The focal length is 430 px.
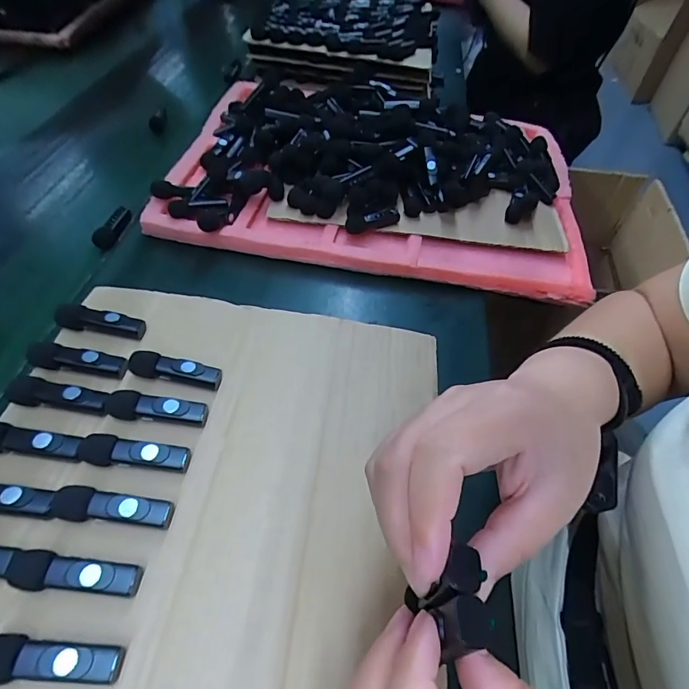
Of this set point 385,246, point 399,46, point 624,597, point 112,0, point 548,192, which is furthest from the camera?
point 112,0

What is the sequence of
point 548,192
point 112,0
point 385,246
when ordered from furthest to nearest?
point 112,0
point 548,192
point 385,246

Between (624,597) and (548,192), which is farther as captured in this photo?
(548,192)

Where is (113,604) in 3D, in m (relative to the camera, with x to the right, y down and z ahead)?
(-0.122, 0.138, 0.228)

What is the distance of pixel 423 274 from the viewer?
18.03 inches

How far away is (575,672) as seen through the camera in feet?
0.968

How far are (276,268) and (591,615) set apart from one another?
40.7cm

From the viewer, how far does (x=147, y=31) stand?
1.087 meters

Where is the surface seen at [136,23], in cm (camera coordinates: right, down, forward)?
(-52.3, -80.6, 108.0)

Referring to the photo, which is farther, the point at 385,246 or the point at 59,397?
the point at 385,246

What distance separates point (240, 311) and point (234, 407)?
94 mm

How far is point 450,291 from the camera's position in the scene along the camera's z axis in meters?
0.466

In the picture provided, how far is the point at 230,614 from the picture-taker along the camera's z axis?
231 millimetres

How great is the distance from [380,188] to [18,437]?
0.402 metres

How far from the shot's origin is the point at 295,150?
1.642 feet

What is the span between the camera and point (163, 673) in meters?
0.213

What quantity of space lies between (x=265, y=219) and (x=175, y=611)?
384mm

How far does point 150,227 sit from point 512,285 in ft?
1.286

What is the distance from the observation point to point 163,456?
0.267 metres

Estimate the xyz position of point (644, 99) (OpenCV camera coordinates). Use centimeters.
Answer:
(143.1, -117.0, 205.0)

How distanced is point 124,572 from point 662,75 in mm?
2679

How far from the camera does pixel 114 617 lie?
0.735ft
